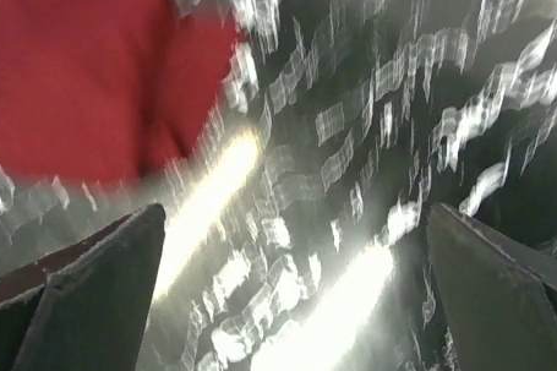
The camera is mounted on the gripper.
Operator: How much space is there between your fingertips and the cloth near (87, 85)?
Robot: approximately 0.367 m
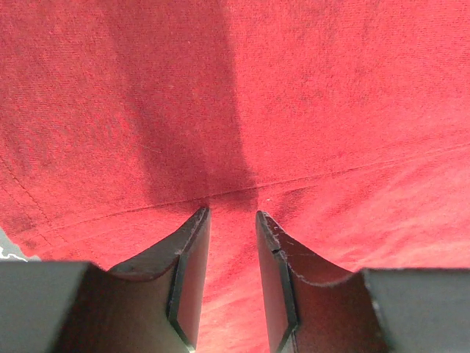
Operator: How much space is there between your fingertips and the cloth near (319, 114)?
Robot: approximately 0.066 m
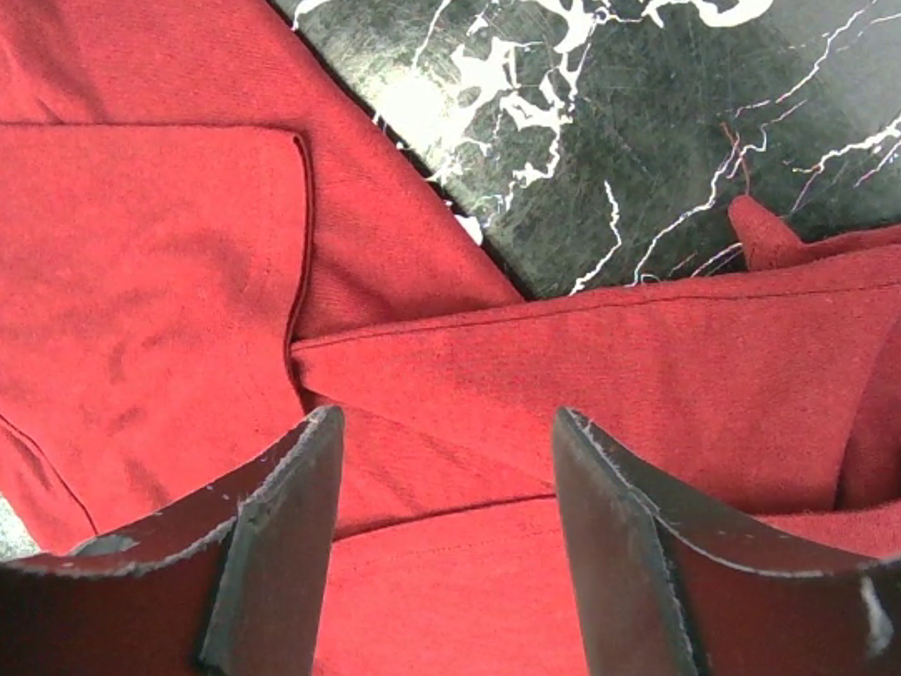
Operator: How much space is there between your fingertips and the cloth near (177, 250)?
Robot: approximately 0.154 m
